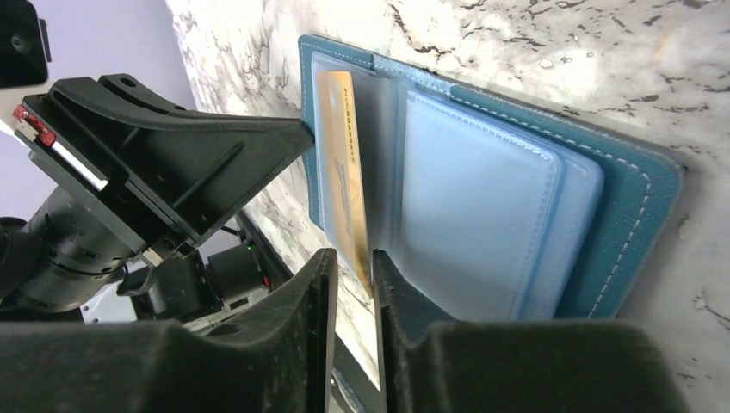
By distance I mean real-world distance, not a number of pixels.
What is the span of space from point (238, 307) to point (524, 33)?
442 mm

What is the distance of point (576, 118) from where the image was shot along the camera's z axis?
81mm

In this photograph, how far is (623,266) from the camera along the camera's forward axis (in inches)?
3.01

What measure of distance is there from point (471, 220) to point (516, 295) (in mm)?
23

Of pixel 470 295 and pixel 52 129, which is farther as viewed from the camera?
pixel 52 129

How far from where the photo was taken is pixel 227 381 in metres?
0.043

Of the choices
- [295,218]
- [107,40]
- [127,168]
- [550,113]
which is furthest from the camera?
[107,40]

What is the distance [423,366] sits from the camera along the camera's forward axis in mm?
34

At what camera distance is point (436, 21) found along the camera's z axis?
0.349 feet

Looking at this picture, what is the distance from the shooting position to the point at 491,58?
95 millimetres

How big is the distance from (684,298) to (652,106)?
3.9 cm

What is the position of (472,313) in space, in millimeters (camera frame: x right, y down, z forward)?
(34, 34, 120)

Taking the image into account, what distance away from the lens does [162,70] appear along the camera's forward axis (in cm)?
58.0

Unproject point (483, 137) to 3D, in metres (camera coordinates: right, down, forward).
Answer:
(0.029, -0.018, 0.092)

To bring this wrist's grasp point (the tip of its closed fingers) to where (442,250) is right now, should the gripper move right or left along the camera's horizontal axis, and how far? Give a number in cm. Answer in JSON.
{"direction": "right", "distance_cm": 3.0}

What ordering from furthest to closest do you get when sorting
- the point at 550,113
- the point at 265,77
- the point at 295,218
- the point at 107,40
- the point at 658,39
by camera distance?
the point at 107,40 > the point at 295,218 > the point at 265,77 > the point at 550,113 > the point at 658,39

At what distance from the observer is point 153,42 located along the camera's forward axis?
0.559 metres

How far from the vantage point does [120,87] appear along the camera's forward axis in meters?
0.200

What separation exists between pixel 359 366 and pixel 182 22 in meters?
0.438

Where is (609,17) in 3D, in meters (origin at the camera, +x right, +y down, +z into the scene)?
(0.046, -0.036, 0.069)

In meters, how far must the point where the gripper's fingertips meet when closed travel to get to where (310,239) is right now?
0.143

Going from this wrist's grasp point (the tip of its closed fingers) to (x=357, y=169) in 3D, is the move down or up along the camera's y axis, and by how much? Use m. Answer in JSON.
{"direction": "up", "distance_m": 0.034}

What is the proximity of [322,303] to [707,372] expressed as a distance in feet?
0.277

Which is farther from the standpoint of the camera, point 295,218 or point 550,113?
point 295,218

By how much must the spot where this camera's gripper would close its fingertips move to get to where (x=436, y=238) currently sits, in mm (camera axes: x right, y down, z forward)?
(28, -9, -25)

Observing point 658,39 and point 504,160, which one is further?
point 504,160

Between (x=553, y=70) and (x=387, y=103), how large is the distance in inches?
2.36
